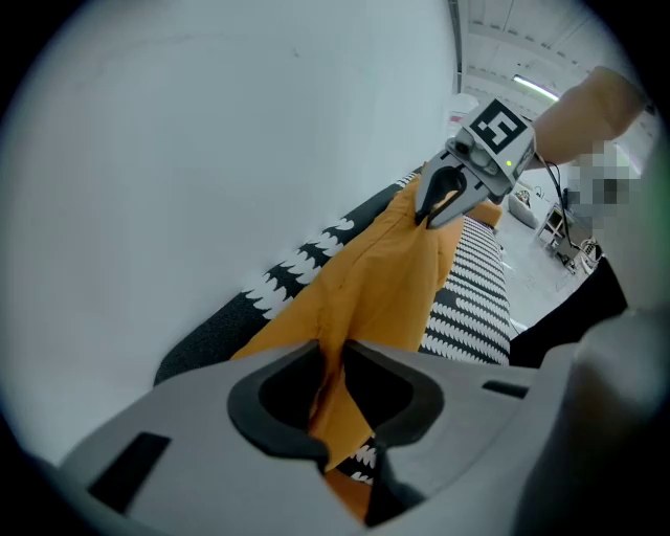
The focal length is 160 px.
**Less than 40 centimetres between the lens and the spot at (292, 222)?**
Yes.

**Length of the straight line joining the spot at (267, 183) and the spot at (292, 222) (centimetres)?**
7.3 centimetres.

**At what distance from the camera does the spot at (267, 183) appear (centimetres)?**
18.3 centimetres.

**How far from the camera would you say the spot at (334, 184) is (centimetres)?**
28.7 centimetres.

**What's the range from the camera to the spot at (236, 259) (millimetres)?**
189 millimetres.

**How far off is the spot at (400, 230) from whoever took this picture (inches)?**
8.0 inches.

